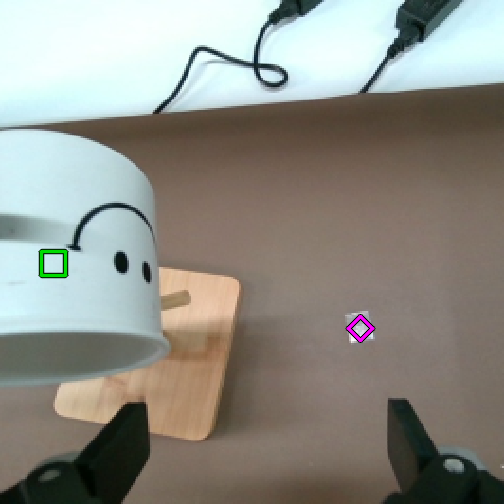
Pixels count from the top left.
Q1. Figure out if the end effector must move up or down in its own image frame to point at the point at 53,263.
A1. up

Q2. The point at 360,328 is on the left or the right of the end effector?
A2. right

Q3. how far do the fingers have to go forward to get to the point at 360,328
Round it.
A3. 0.24 meters

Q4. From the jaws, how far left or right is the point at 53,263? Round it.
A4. left: 0.08 meters

